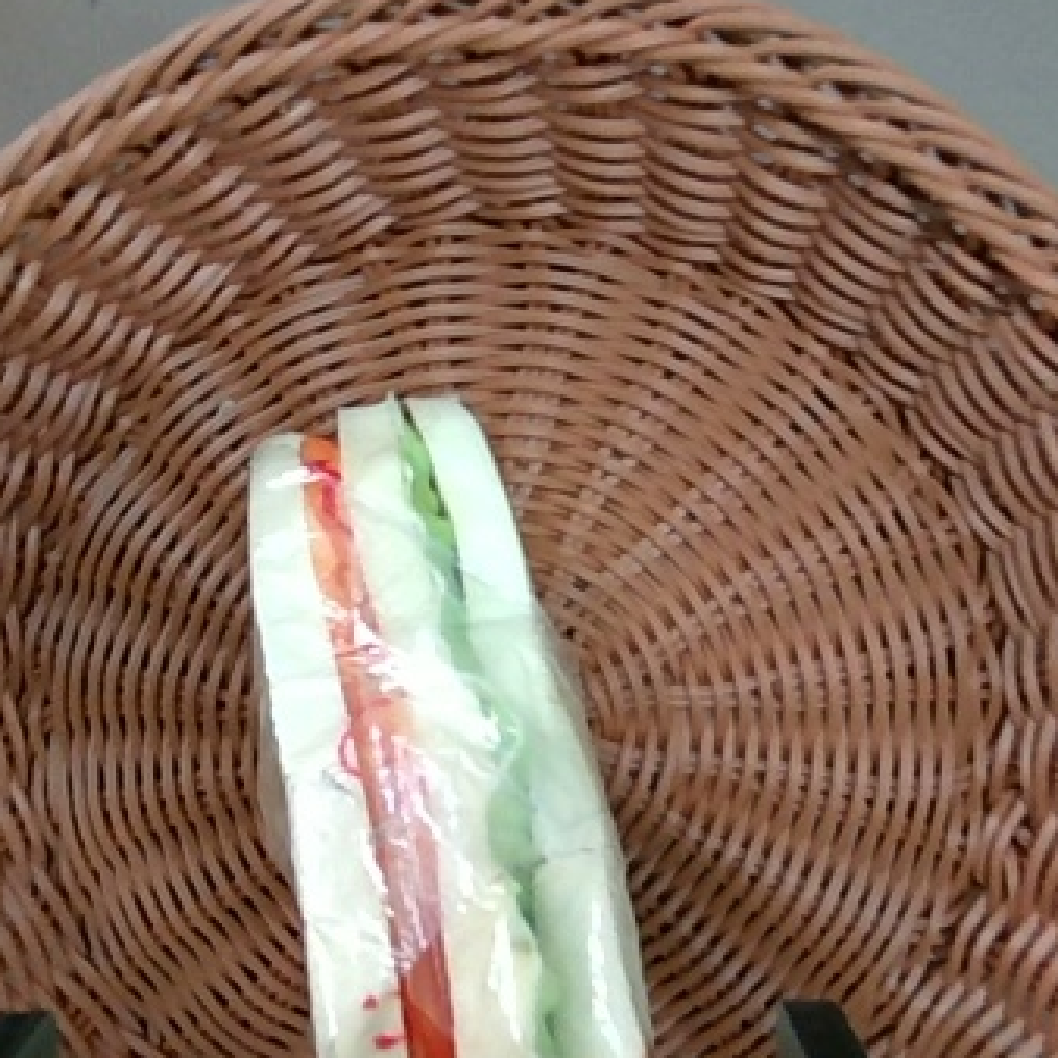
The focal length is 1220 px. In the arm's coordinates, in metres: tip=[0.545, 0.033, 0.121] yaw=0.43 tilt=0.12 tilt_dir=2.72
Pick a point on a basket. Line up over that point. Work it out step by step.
Basket: pixel (899, 561)
Spot straight below the gripper: (431, 911)
Offset right in the image: about 0.090 m
Offset up in the image: about 0.047 m
Image right, in the arm's axes = (cos(yaw), sin(yaw)) = (cos(0.43), sin(0.43)) = (0.909, 0.417)
Image up, in the arm's axes = (-sin(yaw), cos(yaw)) = (-0.417, 0.909)
Move = offset right * image right + offset up * image up = 0.090 * (0.909, 0.417) + 0.047 * (-0.417, 0.909) = (0.062, 0.080) m
Goal = tip + move = (0.545, 0.033) + (0.062, 0.080) = (0.607, 0.113) m
Length of the move = sqrt(0.062^2 + 0.080^2) = 0.101 m
Lined up before moving (within 0.02 m)? 0.101 >= 0.02, so no
